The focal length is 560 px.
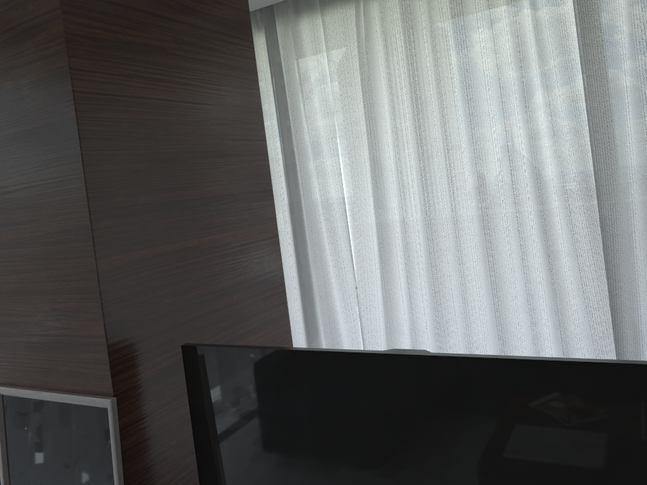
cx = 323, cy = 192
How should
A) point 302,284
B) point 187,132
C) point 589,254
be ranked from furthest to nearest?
1. point 302,284
2. point 589,254
3. point 187,132

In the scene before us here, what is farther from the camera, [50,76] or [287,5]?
[287,5]

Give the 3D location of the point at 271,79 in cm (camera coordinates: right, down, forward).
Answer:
(-27, -59, 291)

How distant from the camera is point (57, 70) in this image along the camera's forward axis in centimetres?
138

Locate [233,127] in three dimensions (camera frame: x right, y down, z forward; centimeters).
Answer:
(-30, -22, 189)

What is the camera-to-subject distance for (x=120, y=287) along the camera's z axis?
1.42 metres

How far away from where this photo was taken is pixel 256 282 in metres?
1.91

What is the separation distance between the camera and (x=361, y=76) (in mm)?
2562

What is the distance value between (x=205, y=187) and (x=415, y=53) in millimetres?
1213

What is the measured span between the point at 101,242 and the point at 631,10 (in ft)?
6.34

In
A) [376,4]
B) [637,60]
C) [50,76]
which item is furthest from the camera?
[376,4]

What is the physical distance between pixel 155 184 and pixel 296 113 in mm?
1320

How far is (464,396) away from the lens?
1090 mm

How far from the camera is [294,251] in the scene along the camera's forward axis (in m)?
2.92

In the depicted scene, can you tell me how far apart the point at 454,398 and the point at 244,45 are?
4.59 feet

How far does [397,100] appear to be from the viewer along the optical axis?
2556 millimetres

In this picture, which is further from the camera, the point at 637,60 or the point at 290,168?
the point at 290,168

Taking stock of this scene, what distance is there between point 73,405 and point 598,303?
1.89 meters

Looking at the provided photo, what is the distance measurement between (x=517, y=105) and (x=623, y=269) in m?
0.76

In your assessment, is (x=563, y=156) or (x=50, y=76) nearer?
(x=50, y=76)

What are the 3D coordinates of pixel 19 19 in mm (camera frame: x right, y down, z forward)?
(-780, -446, 1434)

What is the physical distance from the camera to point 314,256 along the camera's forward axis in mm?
2772

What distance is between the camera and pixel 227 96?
1877 millimetres
